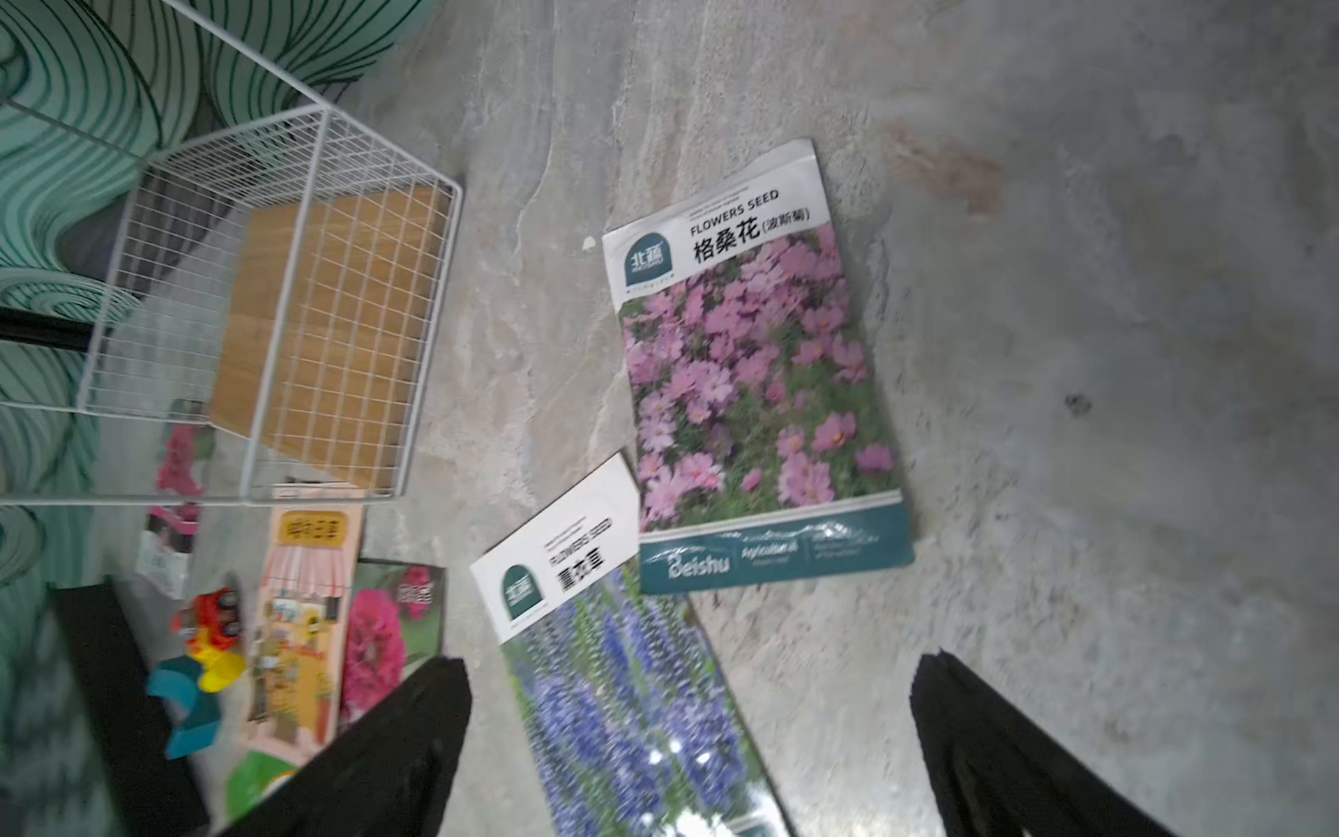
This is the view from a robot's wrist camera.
<question>width of the seed bag at pixel [764, 446]?
[A] 4.9 centimeters [B] 10.4 centimeters [C] 2.3 centimeters</question>
<answer>[B] 10.4 centimeters</answer>
<question>The seed bag at pixel [764, 446]: how long?
[A] 7.8 centimeters [B] 3.7 centimeters [C] 16.5 centimeters [D] 1.7 centimeters</question>
<answer>[C] 16.5 centimeters</answer>
